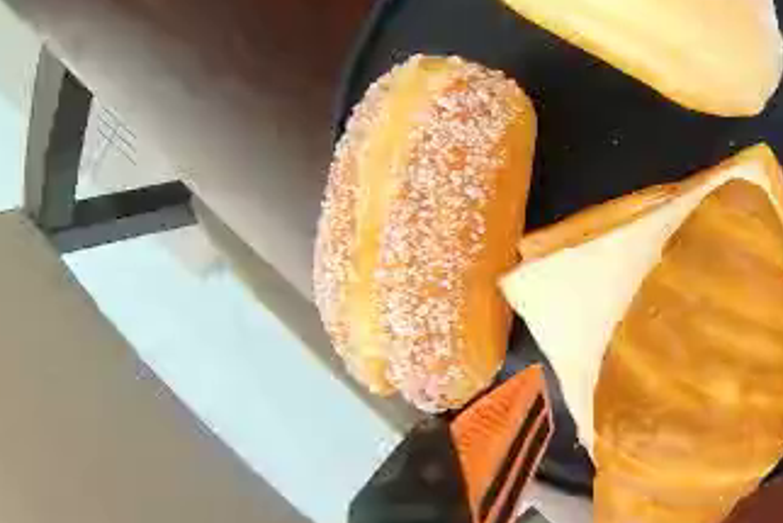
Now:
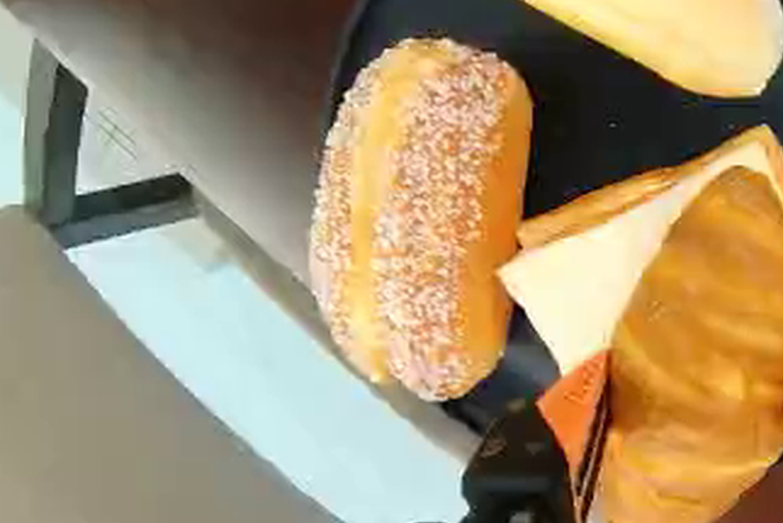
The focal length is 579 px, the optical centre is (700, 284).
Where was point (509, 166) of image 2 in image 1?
[513, 180]
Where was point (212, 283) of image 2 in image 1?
[210, 291]
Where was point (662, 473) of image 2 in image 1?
[656, 480]
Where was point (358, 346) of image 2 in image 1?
[358, 357]
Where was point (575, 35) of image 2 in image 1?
[580, 54]
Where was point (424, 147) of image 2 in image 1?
[430, 160]
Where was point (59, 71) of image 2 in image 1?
[66, 78]
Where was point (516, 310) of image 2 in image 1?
[517, 320]
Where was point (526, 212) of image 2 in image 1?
[528, 225]
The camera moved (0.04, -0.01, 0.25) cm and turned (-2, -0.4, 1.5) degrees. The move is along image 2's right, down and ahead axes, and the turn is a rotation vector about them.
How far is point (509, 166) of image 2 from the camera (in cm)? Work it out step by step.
In image 1: (513, 180)
Lens distortion: small
Without the rotation = (513, 180) rotated by (2, 0.4, -1.5) degrees = (513, 164)
Shift in x = 513 - 509 = 4 px, too small to triangulate
Depth ≈ 21.3 cm
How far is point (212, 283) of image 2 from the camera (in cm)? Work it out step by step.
In image 1: (210, 291)
Lens distortion: small
Without the rotation = (210, 291) rotated by (2, 0.4, -1.5) degrees = (217, 284)
Shift in x = 217 - 212 = 5 px, too small to triangulate
Depth ≈ 107.6 cm
